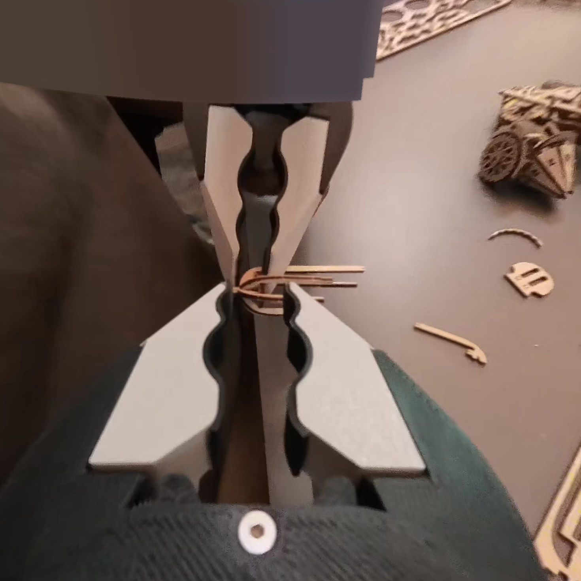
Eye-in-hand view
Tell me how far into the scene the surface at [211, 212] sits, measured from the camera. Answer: 17.3 cm.
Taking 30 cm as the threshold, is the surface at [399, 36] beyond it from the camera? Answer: Yes.
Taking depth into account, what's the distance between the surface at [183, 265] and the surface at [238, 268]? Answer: 9.1 cm.
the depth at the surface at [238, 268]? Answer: 17.2 cm.
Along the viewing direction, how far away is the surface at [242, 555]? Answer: 4.4 cm.
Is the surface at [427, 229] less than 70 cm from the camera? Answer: Yes.
